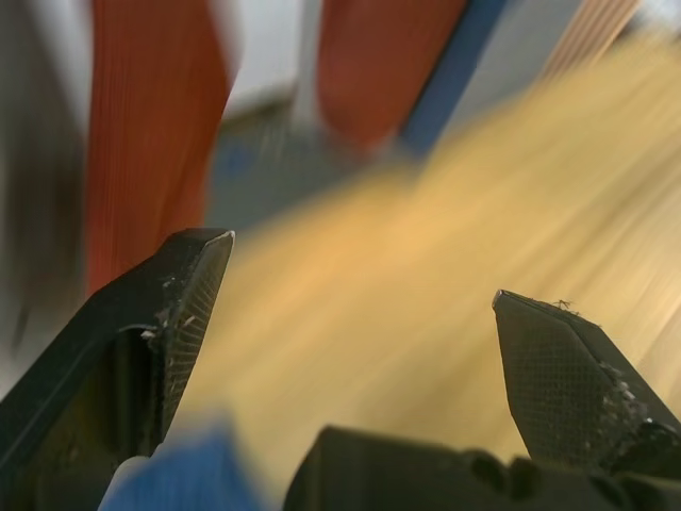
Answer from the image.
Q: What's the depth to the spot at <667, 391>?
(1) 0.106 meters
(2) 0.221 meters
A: 2
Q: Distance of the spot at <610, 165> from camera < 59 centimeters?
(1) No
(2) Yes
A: 2
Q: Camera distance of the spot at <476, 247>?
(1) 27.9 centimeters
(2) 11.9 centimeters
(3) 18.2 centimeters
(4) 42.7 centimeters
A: 1
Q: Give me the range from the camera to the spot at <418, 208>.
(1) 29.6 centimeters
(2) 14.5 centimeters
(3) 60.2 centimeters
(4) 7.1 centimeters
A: 1
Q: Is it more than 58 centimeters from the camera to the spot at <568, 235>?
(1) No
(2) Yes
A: 1
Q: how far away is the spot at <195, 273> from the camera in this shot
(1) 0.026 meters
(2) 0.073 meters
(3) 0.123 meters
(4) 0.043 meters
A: 2
